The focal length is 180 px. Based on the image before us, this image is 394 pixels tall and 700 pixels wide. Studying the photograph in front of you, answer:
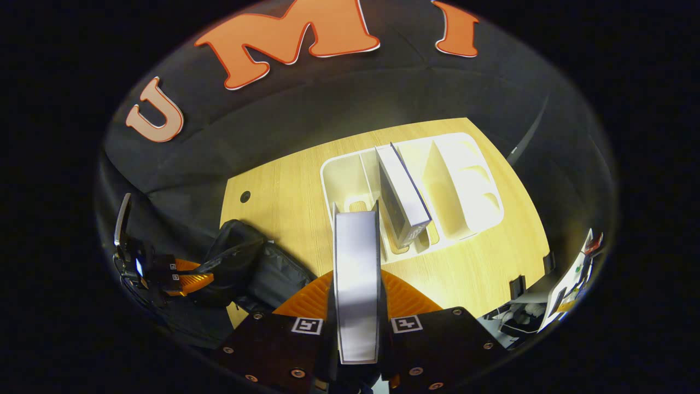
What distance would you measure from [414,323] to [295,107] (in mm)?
539

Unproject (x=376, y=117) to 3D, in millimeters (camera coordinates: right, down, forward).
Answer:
(81, -313, 510)

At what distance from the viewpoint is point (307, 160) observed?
1.928ft

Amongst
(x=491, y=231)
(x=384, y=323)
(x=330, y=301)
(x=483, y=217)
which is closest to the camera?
(x=384, y=323)

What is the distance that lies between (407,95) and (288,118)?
369mm

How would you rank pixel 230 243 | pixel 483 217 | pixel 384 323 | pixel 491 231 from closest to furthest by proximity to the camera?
pixel 384 323 < pixel 483 217 < pixel 491 231 < pixel 230 243

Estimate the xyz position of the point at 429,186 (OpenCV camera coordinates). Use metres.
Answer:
(0.192, -0.042, 0.402)

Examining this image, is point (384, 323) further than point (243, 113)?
No

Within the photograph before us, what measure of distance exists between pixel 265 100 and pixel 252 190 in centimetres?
38.6

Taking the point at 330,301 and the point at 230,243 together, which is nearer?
the point at 330,301

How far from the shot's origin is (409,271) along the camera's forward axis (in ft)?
1.20

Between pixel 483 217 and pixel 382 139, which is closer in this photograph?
pixel 483 217

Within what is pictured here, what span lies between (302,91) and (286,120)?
0.401ft

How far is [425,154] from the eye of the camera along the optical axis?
34.4 cm

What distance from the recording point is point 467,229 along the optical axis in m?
0.27

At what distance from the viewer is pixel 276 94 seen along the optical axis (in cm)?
34.6

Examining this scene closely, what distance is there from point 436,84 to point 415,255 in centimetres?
55.8

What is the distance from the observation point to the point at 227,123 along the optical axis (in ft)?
1.24

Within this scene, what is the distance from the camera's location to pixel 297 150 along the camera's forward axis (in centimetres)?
60.3

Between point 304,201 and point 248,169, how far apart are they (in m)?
0.34

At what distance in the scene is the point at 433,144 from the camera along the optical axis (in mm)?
309

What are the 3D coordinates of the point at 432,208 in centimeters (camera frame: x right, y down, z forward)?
(20.7, 1.8, 41.5)

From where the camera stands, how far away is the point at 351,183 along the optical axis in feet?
1.38
